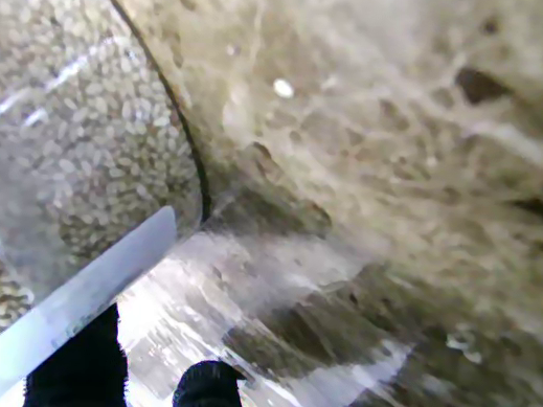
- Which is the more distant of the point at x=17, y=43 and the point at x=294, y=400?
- the point at x=294, y=400
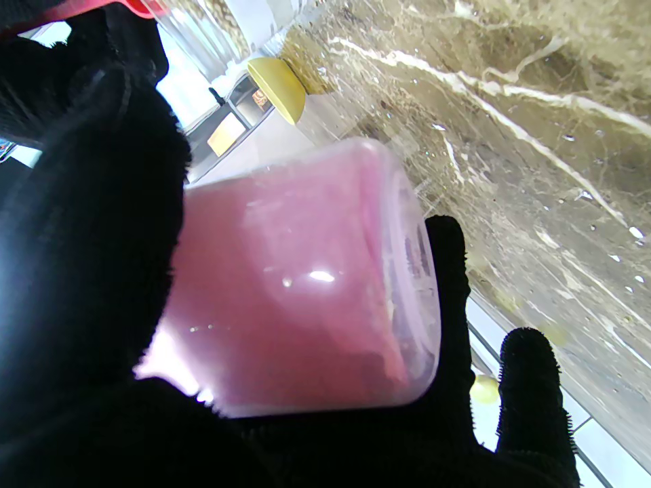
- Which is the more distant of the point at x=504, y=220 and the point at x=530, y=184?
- the point at x=504, y=220
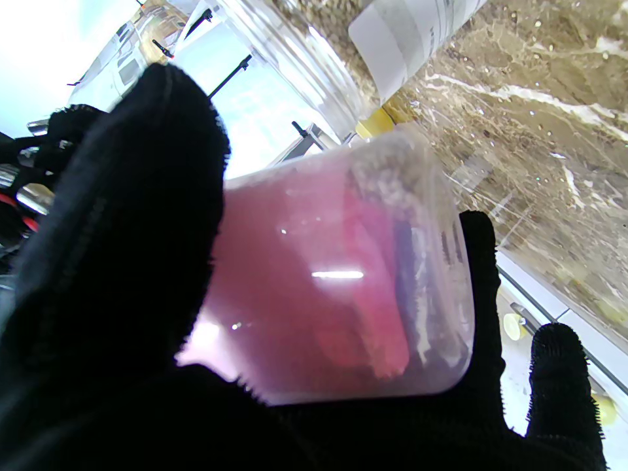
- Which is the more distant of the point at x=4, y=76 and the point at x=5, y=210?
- the point at x=4, y=76
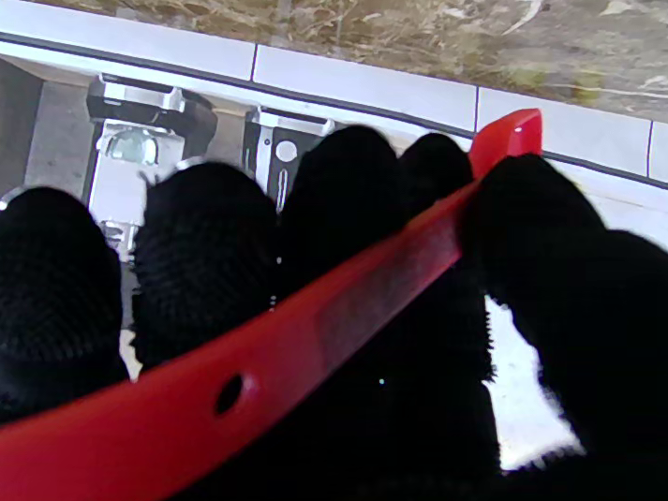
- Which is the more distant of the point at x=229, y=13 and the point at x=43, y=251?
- the point at x=229, y=13
